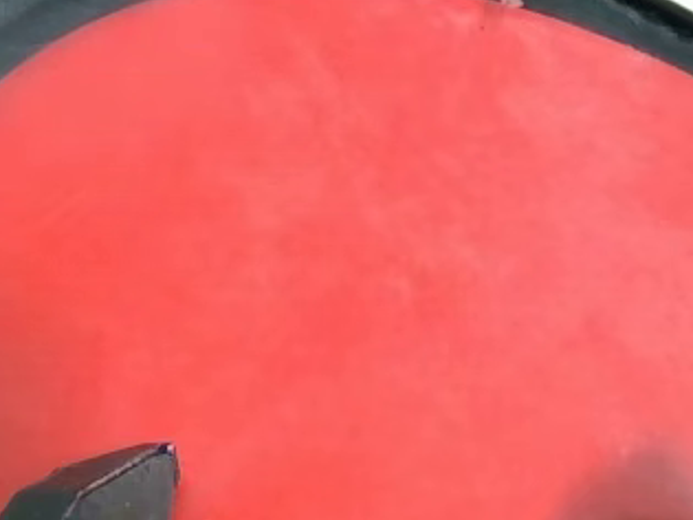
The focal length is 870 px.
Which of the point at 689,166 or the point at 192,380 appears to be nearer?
the point at 192,380

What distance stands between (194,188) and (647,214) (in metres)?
0.072

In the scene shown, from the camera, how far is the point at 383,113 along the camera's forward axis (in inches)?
5.76

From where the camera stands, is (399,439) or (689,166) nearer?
(399,439)

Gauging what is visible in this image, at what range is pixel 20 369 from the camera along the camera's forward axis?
107mm

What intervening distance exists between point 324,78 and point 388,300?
4.5 cm

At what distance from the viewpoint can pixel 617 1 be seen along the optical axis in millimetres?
172

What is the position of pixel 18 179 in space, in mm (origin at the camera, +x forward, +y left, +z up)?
(126, 46, 11)

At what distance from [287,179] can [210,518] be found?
55 millimetres

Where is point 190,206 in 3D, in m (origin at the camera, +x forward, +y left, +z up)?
(0.128, 0.022, 0.007)

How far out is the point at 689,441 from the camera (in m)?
0.114

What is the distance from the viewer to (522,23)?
0.541ft

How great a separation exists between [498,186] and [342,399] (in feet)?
0.159

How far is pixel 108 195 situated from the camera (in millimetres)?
127

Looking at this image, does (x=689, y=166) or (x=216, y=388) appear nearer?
(x=216, y=388)

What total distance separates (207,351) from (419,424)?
1.14 inches

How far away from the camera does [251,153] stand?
13.6 centimetres

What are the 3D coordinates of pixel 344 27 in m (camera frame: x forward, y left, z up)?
(0.157, 0.000, 0.040)

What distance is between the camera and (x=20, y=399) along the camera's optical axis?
104mm

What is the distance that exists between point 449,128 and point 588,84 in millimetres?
30

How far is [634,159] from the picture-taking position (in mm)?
149
